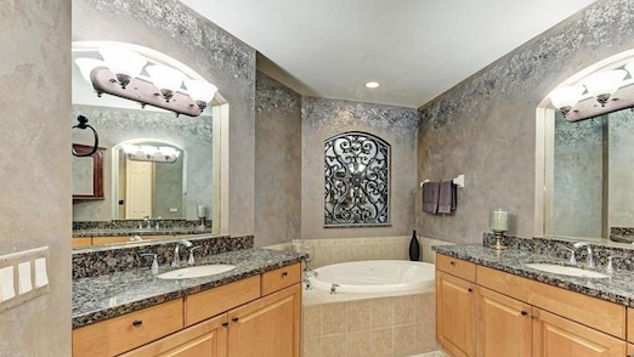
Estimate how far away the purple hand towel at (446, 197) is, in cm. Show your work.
Edge pixels: (448, 180), (446, 214)
Physical size ≈ 36.9 cm
Size in pixels = √((448 - 446)² + (214 - 180)²) = 34 px
Focal length ≈ 310 px
Distance from the camera = focal length × physical size / size in pixels = 310 × 36.9 / 34 = 336.4 cm
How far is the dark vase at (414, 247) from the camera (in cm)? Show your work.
Edge pixels: (414, 229), (414, 261)
Physical size ≈ 39.4 cm
Size in pixels = 261 - 229 = 32 px
Distance from the camera = focal length × physical size / size in pixels = 310 × 39.4 / 32 = 381.7 cm
